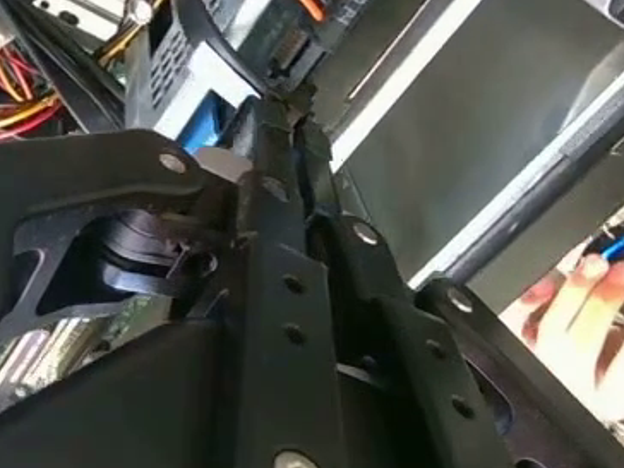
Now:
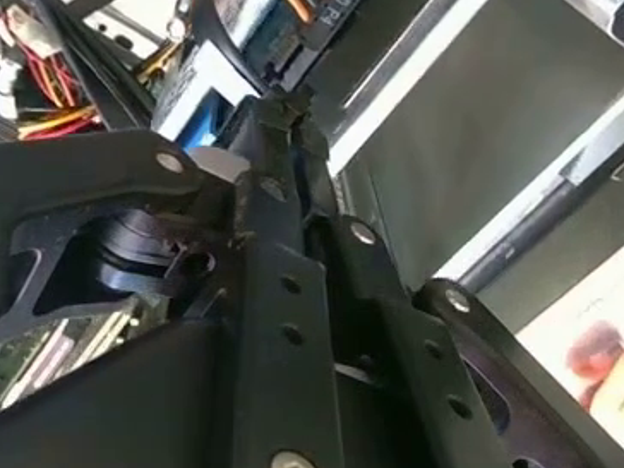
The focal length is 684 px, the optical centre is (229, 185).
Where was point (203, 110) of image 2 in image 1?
[202, 111]
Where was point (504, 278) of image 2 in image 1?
[503, 257]
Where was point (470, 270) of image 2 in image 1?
[467, 250]
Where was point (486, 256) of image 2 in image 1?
[484, 234]
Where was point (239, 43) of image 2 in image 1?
[234, 41]
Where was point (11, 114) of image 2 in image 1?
out of view
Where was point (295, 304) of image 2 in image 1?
on the gripper
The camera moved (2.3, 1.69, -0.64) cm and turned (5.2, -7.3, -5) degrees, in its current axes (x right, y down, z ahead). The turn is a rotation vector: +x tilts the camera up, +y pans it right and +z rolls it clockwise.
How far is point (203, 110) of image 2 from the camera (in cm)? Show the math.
Match in image 1: (202, 111)
Lens distortion: small
Corrected for the turn = (202, 111) rotated by (-5.2, 7.3, 5) degrees = (293, 175)
Disparity in x = 293 - 203 = 90 px
Pixels from centre = 293 - 229 = 64 px
Depth = (focal length * move right - pixels from centre * move ahead) / disparity = (684 * 2.3 - 64 * (-0.64)) / 90 = (1573.2 - (-40.96)) / 90 = 1614.16 / 90 = 17.9 cm
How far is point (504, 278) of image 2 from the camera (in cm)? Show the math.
Match in image 1: (503, 257)
Lens distortion: small
Corrected for the turn = (503, 257) rotated by (-5.2, 7.3, 5) degrees = (605, 357)
Disparity in x = 605 - 504 = 101 px
Pixels from centre = 605 - 229 = 376 px
Depth = (focal length * move right - pixels from centre * move ahead) / disparity = (684 * 2.3 - 376 * (-0.64)) / 101 = (1573.2 - (-240.64)) / 101 = 1813.84 / 101 = 18.0 cm
